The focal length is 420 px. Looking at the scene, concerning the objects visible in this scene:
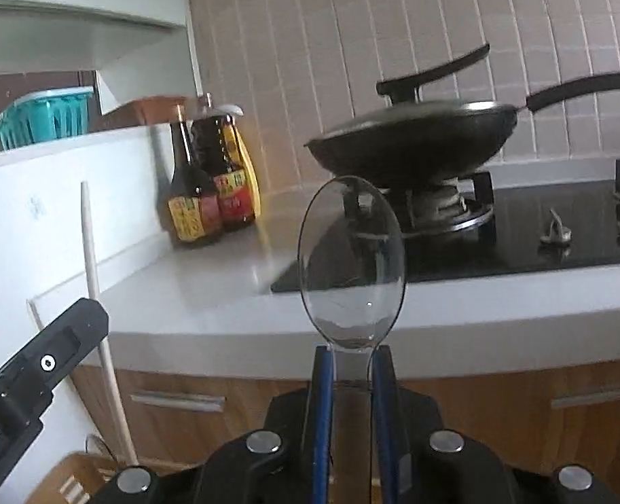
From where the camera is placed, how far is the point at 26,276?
1.651ft

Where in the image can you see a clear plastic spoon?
[353,261]

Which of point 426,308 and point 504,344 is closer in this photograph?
point 504,344

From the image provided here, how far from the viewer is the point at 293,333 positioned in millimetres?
365

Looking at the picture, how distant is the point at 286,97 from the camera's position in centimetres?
90.9

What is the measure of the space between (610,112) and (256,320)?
823mm

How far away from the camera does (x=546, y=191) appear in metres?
0.640

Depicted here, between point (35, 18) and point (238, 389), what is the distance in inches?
28.44

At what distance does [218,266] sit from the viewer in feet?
2.028

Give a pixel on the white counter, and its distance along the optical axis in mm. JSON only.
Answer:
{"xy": [491, 309], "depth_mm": 319}

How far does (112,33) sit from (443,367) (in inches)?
37.12

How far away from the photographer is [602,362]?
288 mm

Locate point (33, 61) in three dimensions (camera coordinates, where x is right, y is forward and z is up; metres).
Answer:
(-0.661, 0.750, 0.444)

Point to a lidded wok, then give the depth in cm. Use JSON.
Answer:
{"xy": [409, 139], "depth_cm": 47.7}

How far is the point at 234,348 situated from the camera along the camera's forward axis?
0.393m

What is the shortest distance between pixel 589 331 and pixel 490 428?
13.5cm

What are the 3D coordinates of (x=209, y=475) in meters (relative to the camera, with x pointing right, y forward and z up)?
(-0.021, 0.072, -0.043)

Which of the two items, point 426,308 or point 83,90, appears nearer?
point 426,308

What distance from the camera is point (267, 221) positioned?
87.2 cm

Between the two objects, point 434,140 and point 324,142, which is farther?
point 324,142
